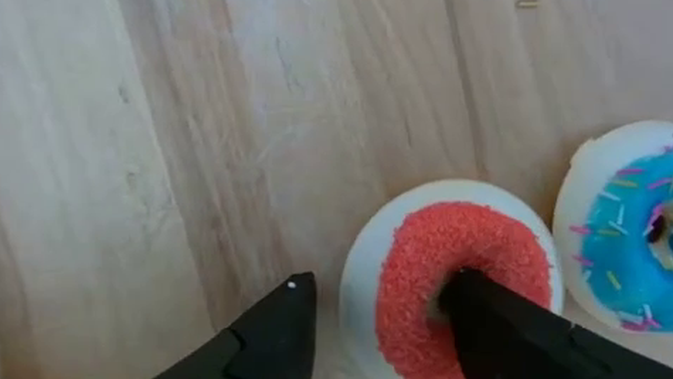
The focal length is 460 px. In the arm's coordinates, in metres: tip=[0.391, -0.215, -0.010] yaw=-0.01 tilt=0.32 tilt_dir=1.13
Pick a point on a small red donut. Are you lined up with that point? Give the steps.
Small red donut: pixel (413, 257)
Going straight down, the gripper lands at: (379, 281)
Offset right in the picture ≈ 0.002 m
Offset up in the picture ≈ 0.009 m
Picture right, in the arm's axes = (cos(yaw), sin(yaw)) = (cos(-0.01), sin(-0.01)) = (1.000, -0.010)
Picture up, in the arm's axes = (-sin(yaw), cos(yaw)) = (0.010, 1.000)
Move = offset right × picture right + offset up × picture up = 0.002 × (1.000, -0.010) + 0.009 × (0.010, 1.000) = (0.002, 0.009) m
Goal = tip + move = (0.391, -0.215) + (0.002, 0.009) = (0.393, -0.206) m
Distance to move = √(0.002² + 0.009²) = 0.009 m
Lined up (within 0.02 m)? 0.009 < 0.02, so yes
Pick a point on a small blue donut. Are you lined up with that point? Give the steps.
Small blue donut: pixel (666, 243)
Going straight down, the gripper lands at: (379, 281)
Offset right in the picture ≈ 0.065 m
Offset up in the picture ≈ 0.010 m
Picture right, in the arm's axes = (cos(yaw), sin(yaw)) = (cos(-0.01), sin(-0.01)) = (1.000, -0.010)
Picture up, in the arm's axes = (-sin(yaw), cos(yaw)) = (0.010, 1.000)
Move = offset right × picture right + offset up × picture up = 0.065 × (1.000, -0.010) + 0.010 × (0.010, 1.000) = (0.065, 0.009) m
Goal = tip + move = (0.391, -0.215) + (0.065, 0.009) = (0.456, -0.206) m
Distance to move = √(0.065² + 0.009²) = 0.066 m
Lined up (within 0.02 m)? 0.066 ≥ 0.02, so no
